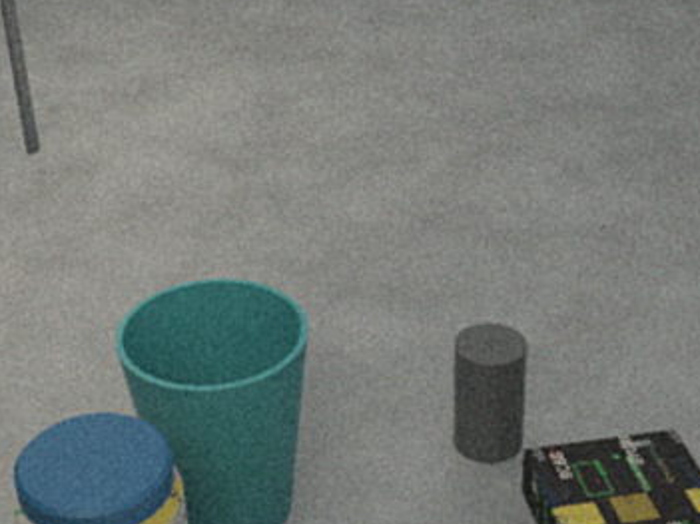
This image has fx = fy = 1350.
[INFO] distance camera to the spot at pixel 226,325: 26 in
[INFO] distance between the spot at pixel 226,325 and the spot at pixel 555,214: 12 in
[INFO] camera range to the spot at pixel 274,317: 25 in
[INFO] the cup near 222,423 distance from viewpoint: 23 in
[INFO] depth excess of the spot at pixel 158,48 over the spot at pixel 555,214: 10 in
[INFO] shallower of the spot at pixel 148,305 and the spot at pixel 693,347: the spot at pixel 148,305
